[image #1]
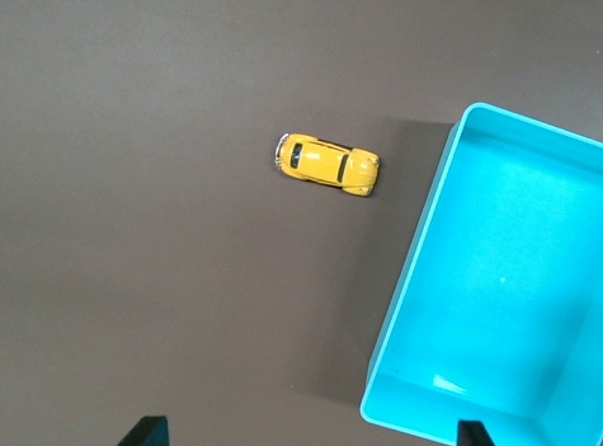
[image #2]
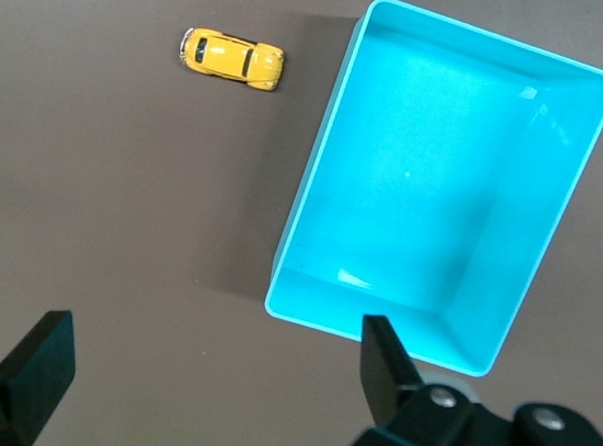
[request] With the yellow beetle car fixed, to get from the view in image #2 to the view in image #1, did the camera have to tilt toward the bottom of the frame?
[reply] no
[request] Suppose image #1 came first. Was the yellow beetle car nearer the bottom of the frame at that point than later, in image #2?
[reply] yes
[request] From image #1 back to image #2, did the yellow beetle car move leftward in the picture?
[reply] yes
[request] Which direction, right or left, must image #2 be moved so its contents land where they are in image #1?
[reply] right
